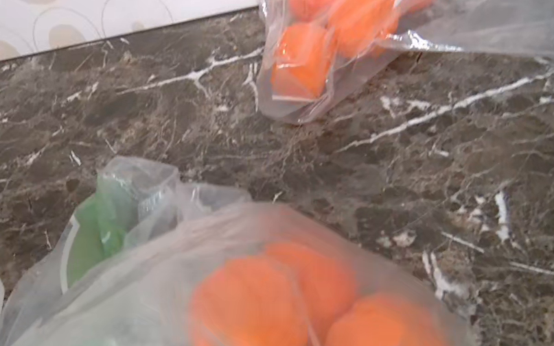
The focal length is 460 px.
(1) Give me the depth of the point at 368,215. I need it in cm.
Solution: 38.3 cm
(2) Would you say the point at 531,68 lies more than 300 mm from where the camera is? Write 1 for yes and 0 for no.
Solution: 1
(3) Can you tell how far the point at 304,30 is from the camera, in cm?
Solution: 40.5 cm
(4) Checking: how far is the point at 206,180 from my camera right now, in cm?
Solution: 43.4 cm
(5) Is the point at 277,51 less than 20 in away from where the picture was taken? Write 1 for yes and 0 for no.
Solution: 1
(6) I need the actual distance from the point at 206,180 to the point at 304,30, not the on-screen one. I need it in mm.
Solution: 154 mm
